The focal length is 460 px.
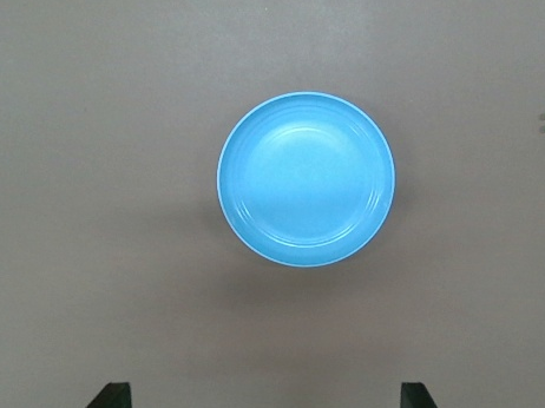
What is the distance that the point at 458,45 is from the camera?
0.496m

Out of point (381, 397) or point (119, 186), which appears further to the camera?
point (381, 397)

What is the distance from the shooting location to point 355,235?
52.6 centimetres

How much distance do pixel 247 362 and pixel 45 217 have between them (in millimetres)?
303

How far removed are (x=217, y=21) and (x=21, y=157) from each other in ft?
0.891

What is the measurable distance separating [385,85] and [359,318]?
0.929ft

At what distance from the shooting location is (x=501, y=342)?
56.8 cm

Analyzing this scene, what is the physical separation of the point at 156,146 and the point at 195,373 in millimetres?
292

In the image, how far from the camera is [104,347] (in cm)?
58.4

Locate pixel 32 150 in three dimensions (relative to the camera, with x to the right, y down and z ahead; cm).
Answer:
(-27.3, -6.1, 53.5)

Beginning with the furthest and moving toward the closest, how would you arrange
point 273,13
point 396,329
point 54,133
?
point 396,329, point 54,133, point 273,13

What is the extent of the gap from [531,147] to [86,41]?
51.4cm

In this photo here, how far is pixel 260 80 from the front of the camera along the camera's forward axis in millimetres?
511

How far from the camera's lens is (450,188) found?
0.529m

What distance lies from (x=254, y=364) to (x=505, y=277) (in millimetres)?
336

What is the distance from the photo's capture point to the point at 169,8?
0.499 metres

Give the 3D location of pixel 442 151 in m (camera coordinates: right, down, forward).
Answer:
(0.197, -0.061, 0.520)

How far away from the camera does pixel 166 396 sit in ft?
1.957

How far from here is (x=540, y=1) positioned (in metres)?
0.484

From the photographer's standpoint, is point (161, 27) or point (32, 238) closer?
point (161, 27)

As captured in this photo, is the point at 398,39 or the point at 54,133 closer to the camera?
the point at 398,39

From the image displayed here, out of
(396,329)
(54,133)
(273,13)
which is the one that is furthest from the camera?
(396,329)

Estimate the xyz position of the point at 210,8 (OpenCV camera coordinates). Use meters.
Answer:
(-0.066, -0.208, 0.498)
